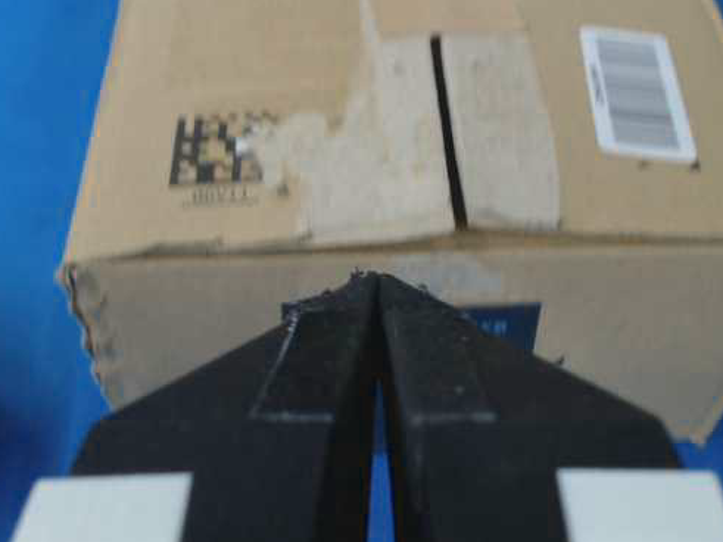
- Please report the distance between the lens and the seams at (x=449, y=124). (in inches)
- Maybe 11 in.
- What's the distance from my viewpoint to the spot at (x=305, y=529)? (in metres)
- It's about 0.08 m away.
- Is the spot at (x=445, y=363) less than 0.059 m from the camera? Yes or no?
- No.
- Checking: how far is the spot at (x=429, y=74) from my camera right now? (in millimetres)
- It's about 292 mm away.
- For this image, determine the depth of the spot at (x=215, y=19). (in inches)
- Looks like 12 in.
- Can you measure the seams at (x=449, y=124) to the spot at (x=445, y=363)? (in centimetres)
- Somewhere around 18 cm.
